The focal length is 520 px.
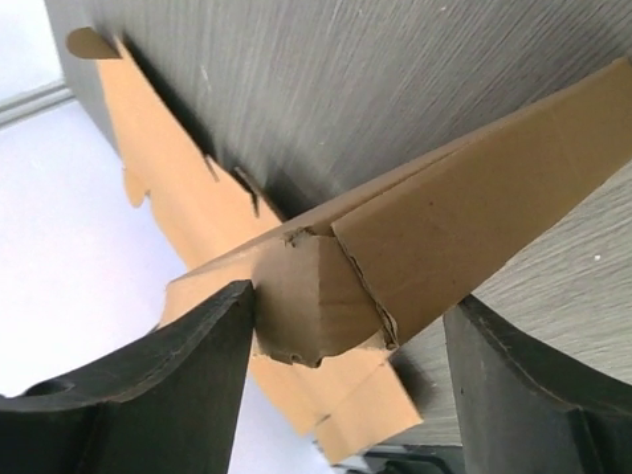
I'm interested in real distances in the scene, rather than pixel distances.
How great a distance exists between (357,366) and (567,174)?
392 millimetres

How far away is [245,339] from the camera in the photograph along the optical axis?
139 millimetres

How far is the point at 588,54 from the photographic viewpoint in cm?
17.5

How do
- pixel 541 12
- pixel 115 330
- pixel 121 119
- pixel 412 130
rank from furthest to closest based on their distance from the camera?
pixel 115 330
pixel 121 119
pixel 412 130
pixel 541 12

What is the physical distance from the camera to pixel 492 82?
214 mm

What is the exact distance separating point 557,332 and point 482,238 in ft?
0.551

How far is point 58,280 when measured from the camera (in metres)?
0.804

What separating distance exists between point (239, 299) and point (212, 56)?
31.8cm

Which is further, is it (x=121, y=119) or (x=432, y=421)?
(x=121, y=119)

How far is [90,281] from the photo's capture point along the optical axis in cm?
81.5

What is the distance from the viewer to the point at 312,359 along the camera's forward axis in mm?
117

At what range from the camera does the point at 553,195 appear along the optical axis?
138 millimetres

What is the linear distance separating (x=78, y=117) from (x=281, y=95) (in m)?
0.661

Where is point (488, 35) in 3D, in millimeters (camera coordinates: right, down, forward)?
(70, -82, 204)

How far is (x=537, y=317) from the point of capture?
10.50 inches

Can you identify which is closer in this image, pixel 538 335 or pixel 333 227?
pixel 333 227

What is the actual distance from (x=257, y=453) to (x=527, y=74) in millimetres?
745

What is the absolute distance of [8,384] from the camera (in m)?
0.746

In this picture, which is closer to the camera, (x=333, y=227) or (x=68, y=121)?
(x=333, y=227)

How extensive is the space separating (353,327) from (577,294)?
0.558ft

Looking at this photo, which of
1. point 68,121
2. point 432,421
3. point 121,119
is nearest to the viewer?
point 432,421

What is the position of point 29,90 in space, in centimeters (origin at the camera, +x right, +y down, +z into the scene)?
(-45.9, -23.6, 86.8)

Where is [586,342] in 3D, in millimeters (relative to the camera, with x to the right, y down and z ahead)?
(135, 53, 247)
